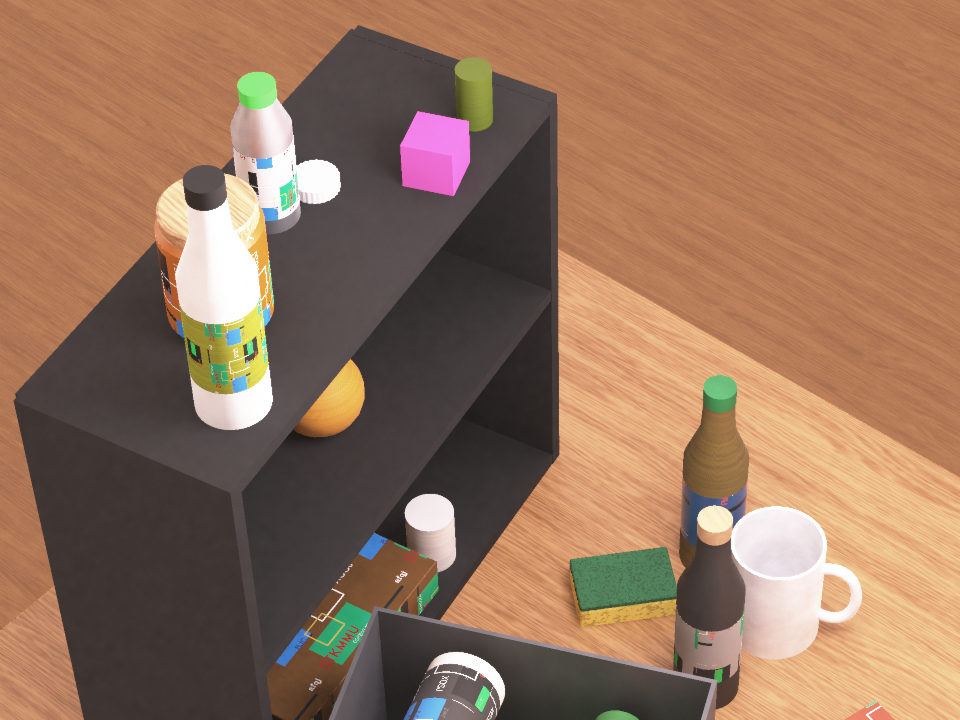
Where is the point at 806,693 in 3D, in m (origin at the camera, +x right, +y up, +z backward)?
(0.296, -0.302, -2.444)

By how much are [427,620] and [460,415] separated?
0.193m

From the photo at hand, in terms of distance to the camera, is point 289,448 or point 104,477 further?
point 289,448

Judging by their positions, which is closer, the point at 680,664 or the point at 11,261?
the point at 680,664

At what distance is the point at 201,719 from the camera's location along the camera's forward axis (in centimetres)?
226.8

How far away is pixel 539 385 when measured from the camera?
8.438 ft

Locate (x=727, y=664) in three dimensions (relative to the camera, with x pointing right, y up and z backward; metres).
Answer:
(0.219, -0.270, -2.391)

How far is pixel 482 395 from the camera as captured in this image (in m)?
2.628

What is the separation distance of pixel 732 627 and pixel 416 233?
1.509 ft

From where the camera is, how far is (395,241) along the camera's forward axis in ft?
7.198

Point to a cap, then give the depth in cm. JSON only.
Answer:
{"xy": [317, 181], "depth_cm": 222.9}

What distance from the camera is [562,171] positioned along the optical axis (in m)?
4.057

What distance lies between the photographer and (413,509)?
2.509m

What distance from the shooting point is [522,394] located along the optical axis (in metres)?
2.595

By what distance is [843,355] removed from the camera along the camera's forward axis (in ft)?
12.396

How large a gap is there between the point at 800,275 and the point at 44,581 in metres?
1.168

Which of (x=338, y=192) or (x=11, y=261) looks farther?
(x=11, y=261)

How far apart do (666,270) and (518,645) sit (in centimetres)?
168.0
